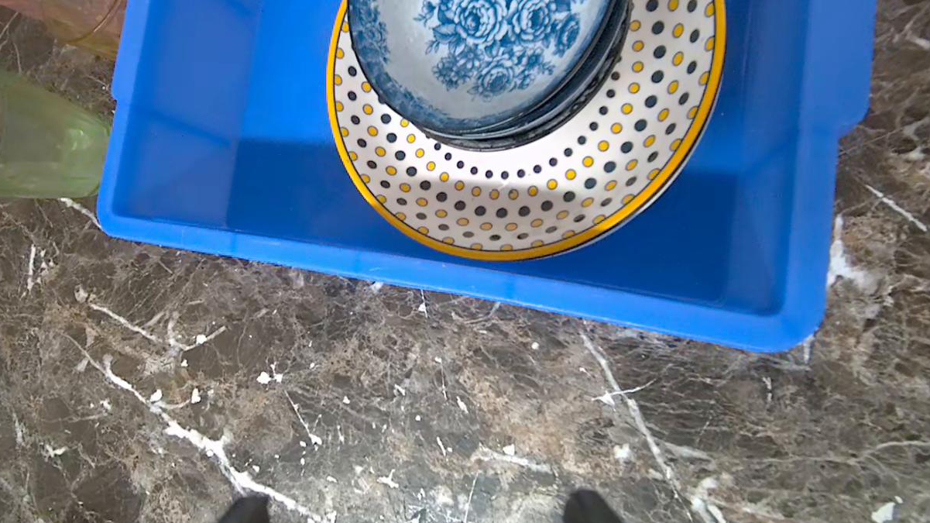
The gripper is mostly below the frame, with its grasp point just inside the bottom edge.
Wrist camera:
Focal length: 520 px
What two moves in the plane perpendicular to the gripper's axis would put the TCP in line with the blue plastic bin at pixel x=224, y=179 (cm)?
14 centimeters left; 6 centimeters down.
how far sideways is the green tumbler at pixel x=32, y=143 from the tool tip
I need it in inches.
11 inches left.
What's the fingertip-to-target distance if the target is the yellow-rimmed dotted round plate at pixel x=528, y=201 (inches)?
Around 8 inches.
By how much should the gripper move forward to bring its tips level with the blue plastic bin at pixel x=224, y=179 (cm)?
Around 30 centimeters.
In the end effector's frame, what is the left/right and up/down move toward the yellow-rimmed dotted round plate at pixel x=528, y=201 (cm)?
6 centimeters right; 3 centimeters down.
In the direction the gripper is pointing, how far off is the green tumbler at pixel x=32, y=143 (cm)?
Around 31 centimeters.
